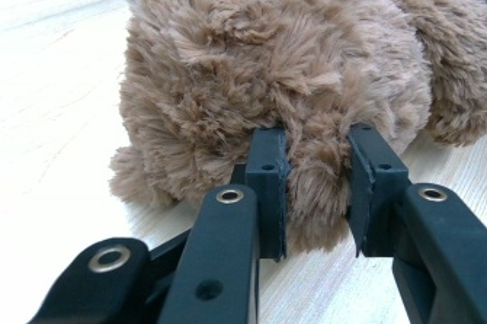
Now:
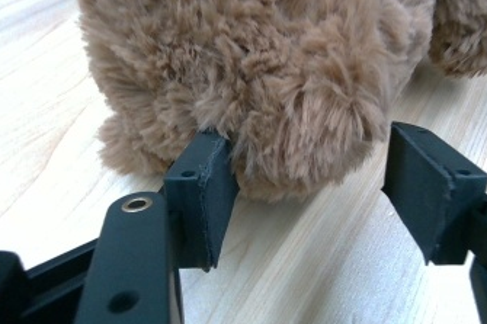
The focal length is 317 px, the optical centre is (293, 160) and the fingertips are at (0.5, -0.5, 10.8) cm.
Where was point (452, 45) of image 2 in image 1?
[444, 119]
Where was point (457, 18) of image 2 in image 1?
[451, 98]
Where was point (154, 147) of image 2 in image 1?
[177, 188]
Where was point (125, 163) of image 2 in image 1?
[132, 193]
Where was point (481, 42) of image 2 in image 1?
[470, 121]
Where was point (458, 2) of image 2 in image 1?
[454, 85]
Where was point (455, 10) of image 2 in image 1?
[451, 91]
